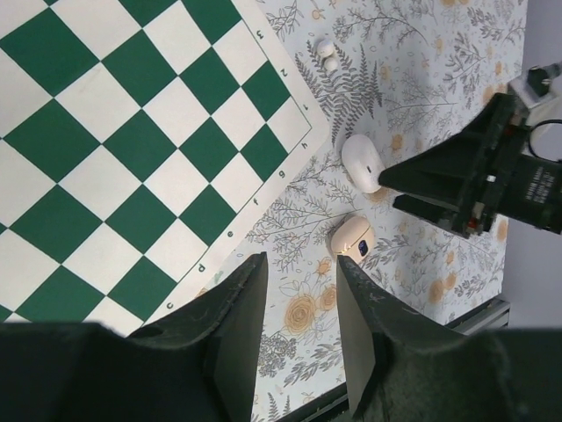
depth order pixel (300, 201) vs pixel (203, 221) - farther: Pixel (300, 201).
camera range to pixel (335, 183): 39 centimeters.
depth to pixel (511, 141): 30 centimeters.
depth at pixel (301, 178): 36 centimeters.
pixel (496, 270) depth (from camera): 66 centimeters.
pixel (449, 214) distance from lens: 38 centimeters.
